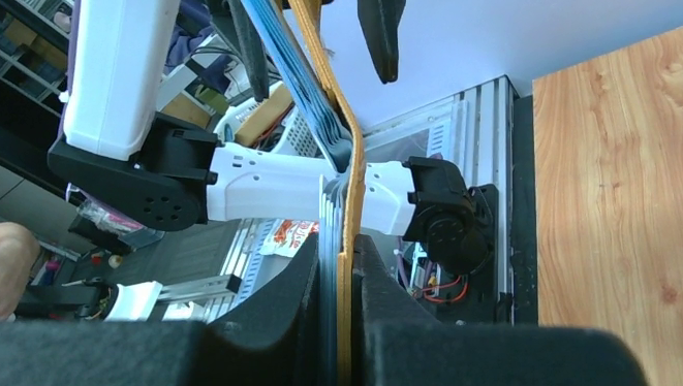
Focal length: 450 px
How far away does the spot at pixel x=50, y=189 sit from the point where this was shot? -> about 3878 millimetres
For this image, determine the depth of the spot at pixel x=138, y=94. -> about 336 millimetres
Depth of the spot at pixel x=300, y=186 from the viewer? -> about 420 millimetres
